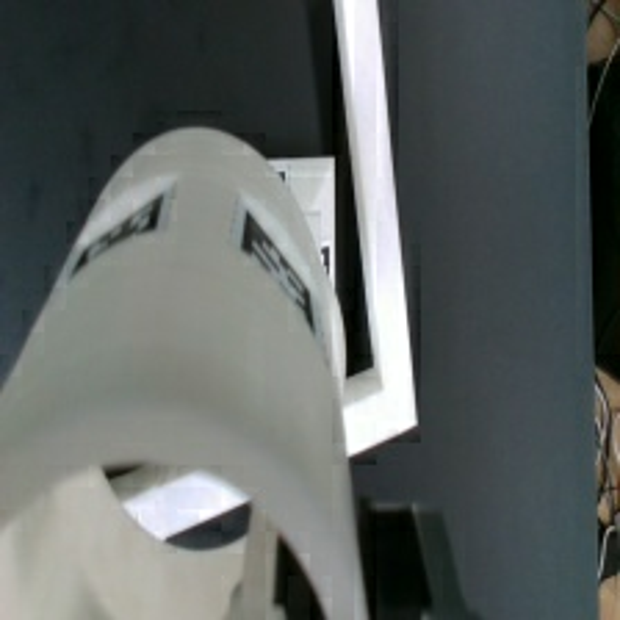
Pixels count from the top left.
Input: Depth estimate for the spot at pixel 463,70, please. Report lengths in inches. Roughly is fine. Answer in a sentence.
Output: The camera is 12 inches from the spot at pixel 463,70.
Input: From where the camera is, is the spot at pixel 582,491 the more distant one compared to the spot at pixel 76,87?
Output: Yes
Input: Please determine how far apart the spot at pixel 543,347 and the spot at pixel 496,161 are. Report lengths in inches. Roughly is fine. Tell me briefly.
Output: About 3 inches.
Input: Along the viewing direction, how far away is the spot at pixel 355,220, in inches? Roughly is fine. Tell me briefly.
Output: 12 inches from the camera.
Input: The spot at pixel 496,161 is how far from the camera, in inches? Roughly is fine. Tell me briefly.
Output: Maybe 12 inches.
